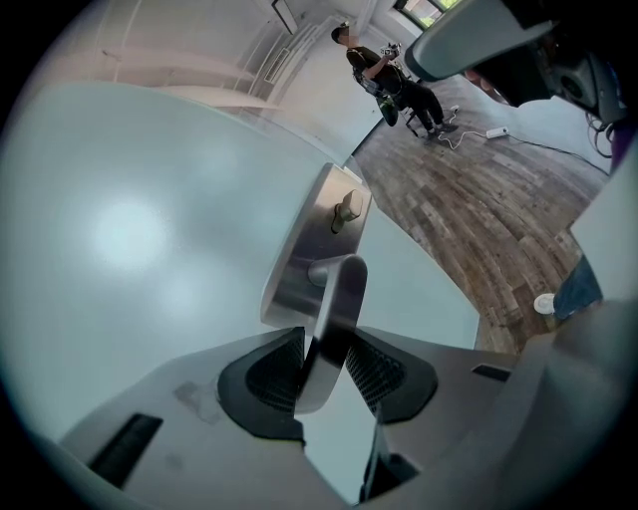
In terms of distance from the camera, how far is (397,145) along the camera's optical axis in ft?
6.661

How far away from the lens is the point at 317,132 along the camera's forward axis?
2712 mm

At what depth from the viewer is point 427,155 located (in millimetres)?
1370

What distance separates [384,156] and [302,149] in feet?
5.312

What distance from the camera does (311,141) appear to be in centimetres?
209.6

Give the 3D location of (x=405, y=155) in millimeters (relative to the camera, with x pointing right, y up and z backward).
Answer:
(1182, 1405, -1751)

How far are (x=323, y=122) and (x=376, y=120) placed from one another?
1.283 meters

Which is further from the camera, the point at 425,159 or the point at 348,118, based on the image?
the point at 348,118

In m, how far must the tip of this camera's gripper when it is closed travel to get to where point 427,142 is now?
2.397

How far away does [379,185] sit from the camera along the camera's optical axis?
2023mm

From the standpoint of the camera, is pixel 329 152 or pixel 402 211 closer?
pixel 402 211

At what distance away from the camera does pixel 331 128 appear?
8.924ft

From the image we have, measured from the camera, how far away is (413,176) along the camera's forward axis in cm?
146.9

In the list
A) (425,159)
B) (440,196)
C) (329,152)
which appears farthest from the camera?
(329,152)

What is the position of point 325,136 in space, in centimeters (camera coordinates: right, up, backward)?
(7.9, 260.1, -282.3)

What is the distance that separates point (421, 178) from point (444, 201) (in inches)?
19.32

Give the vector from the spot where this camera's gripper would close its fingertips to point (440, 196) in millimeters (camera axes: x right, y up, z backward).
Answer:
(1029, 562, -964)

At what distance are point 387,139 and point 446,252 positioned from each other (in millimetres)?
2824

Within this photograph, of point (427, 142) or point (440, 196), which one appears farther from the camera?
point (427, 142)

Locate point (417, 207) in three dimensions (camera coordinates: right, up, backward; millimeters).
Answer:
(911, 449, -1266)

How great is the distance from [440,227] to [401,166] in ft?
4.111

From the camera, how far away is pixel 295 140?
159.1cm

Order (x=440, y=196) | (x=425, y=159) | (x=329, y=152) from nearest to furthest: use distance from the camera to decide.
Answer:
(x=440, y=196) < (x=425, y=159) < (x=329, y=152)

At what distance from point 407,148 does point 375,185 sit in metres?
0.747

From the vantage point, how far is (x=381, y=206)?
178.6 cm
